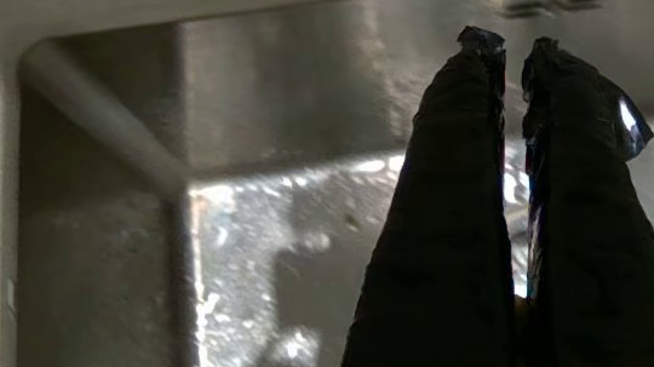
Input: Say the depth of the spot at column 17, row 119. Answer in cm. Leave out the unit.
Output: 35.2
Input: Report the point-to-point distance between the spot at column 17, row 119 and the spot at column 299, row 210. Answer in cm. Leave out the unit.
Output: 21.0
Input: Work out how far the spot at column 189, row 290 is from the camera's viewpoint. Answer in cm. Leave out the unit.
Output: 51.3
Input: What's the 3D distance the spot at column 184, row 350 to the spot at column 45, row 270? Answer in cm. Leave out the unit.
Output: 15.5
